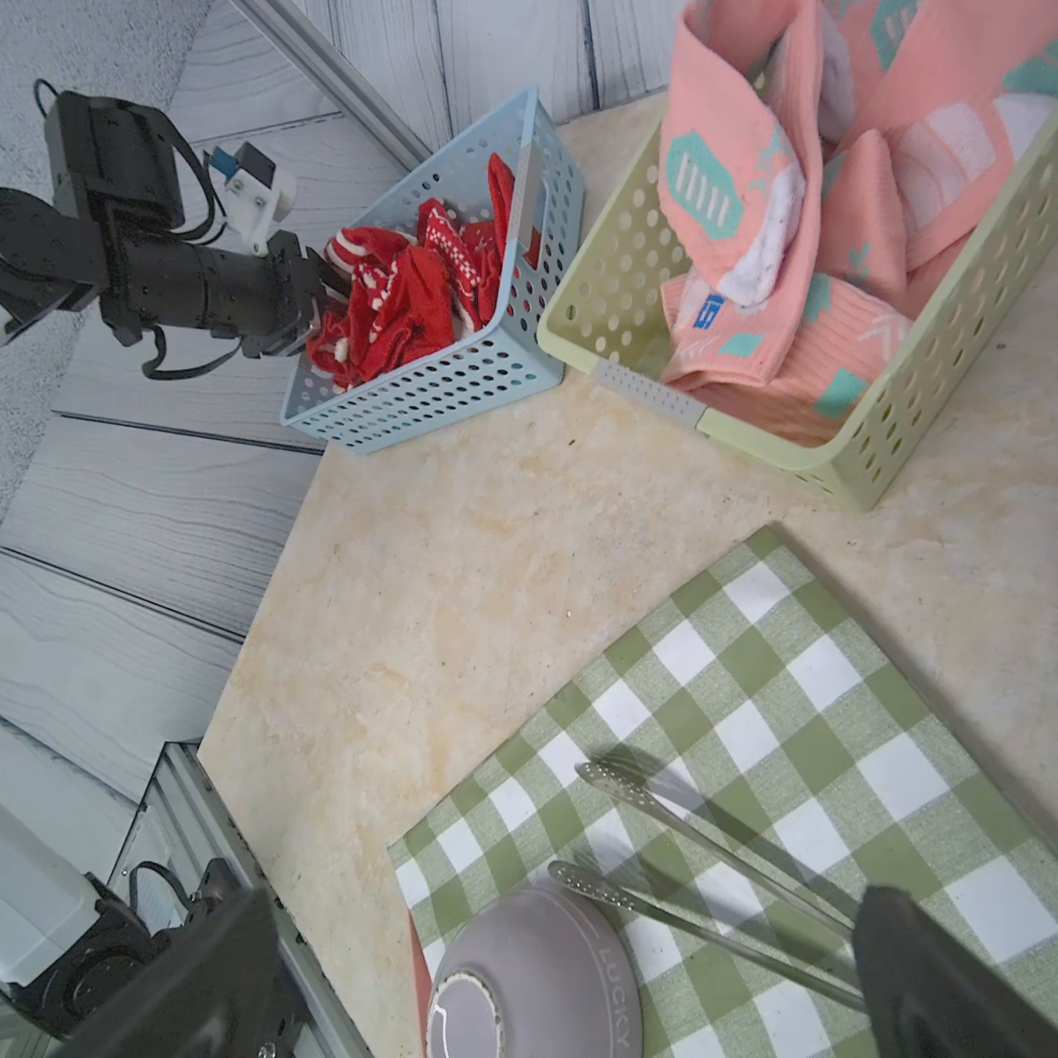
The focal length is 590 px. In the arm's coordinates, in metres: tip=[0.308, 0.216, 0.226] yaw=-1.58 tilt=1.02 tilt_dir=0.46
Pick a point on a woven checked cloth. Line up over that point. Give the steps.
Woven checked cloth: at (748, 699)
Going straight down, the gripper lands at: (862, 863)
Gap right in the image ≈ -0.042 m
Gap up in the image ≈ 0.067 m
Image right, in the arm's axes = (cos(yaw), sin(yaw)) = (cos(-1.58), sin(-1.58)) = (-0.009, -1.000)
Image up, in the arm's axes = (-sin(yaw), cos(yaw)) = (1.000, -0.009)
Move = gap right × image right + gap up × image up = -0.042 × (-0.009, -1.000) + 0.067 × (1.000, -0.009) = (0.067, 0.041) m
Goal = tip + move = (0.308, 0.216) + (0.067, 0.041) = (0.375, 0.257) m
Distance to move = √(0.067² + 0.041²) = 0.079 m
Lined up to begin with (within 0.02 m)? 0.079 ≥ 0.02, so no
